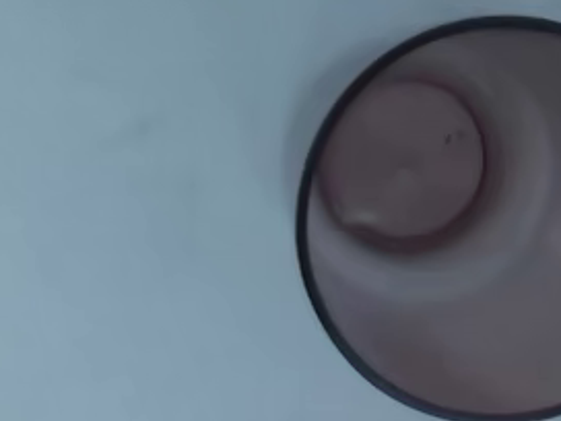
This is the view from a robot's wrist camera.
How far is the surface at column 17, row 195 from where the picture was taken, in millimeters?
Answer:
Roughly 305 mm
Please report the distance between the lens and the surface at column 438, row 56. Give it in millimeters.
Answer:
Roughly 300 mm
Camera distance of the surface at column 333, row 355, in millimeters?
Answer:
Roughly 323 mm
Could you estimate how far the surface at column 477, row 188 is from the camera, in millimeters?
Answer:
Roughly 306 mm
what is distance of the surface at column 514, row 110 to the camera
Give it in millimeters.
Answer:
Roughly 299 mm
